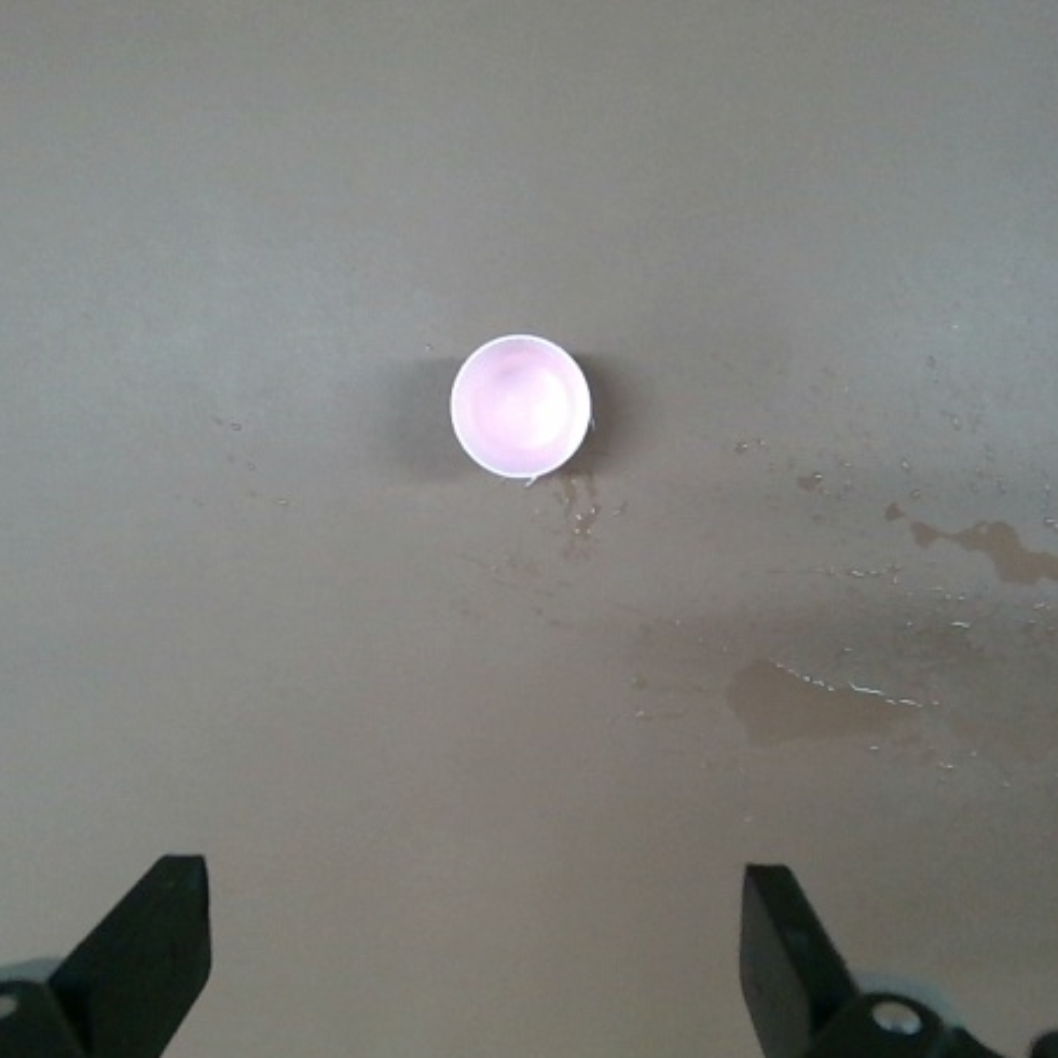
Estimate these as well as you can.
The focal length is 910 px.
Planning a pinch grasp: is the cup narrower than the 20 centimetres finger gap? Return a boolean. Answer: True
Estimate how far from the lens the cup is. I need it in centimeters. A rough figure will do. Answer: 53
